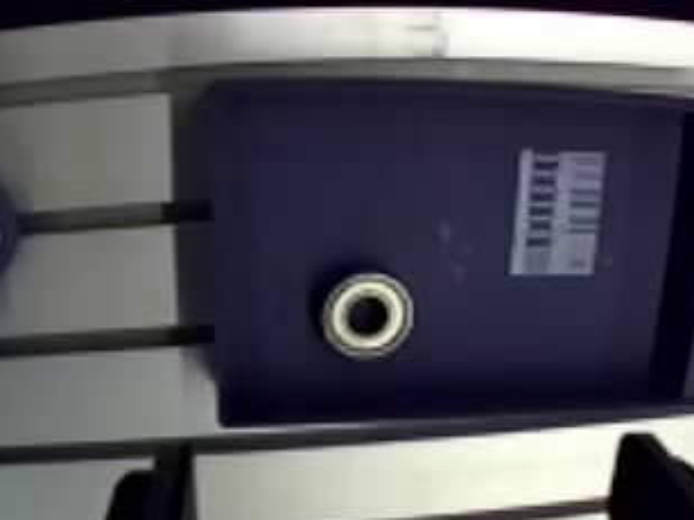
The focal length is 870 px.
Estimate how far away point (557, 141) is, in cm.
30.9
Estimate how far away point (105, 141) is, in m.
0.31
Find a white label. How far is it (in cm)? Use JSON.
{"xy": [559, 204], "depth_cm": 31.9}
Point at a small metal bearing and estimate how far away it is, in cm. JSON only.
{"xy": [369, 304], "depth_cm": 33.0}
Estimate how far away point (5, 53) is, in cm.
29.1
